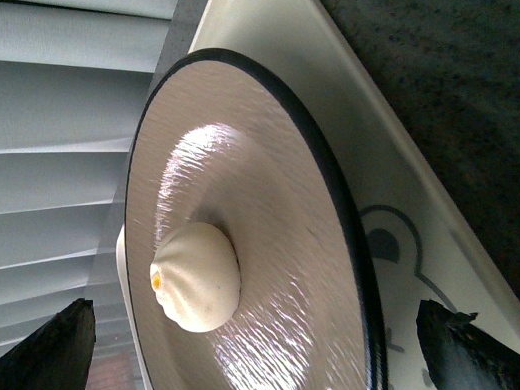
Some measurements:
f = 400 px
(1) how far should the hand go to the side and up or down to be in front of the plate at (287, 381)
Solution: 2.3 centimeters to the right and 7.3 centimeters down
(2) How far forward must the end effector still travel before its fingertips draw even with the plate at (287, 381)?
Solution: approx. 3.6 centimeters
